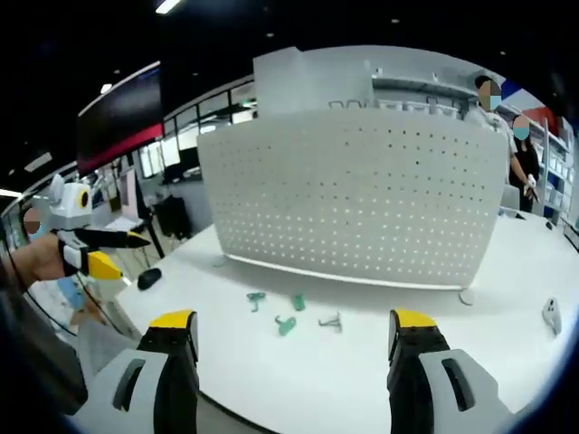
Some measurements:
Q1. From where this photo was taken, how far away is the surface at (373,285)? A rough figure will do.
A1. approx. 0.40 metres

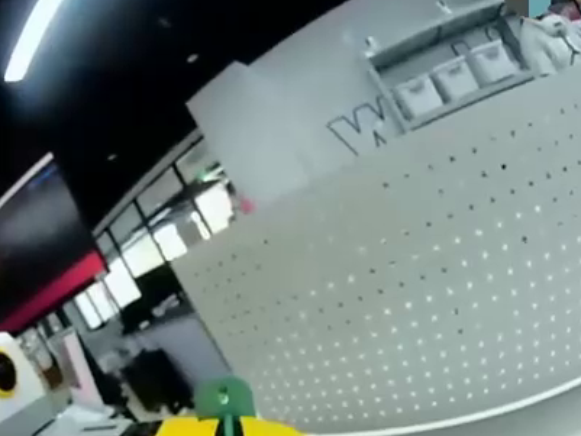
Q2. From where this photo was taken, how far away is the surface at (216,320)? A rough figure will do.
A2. approx. 0.42 metres

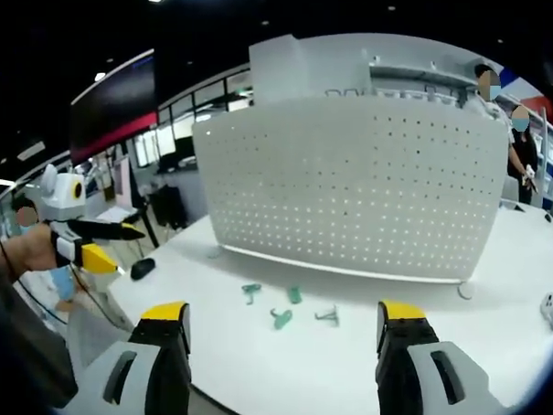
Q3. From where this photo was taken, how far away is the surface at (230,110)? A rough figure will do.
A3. approx. 3.56 metres

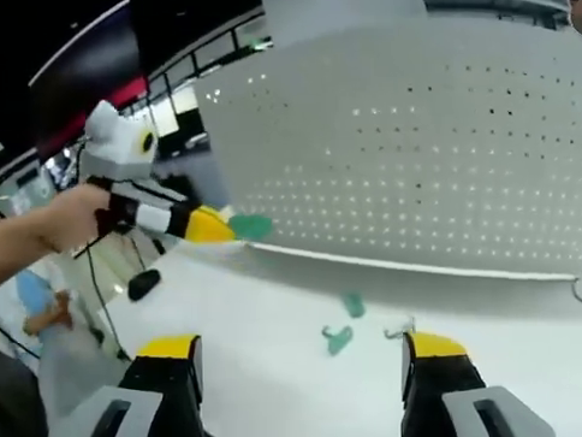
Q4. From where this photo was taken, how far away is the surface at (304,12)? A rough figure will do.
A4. approx. 2.06 metres

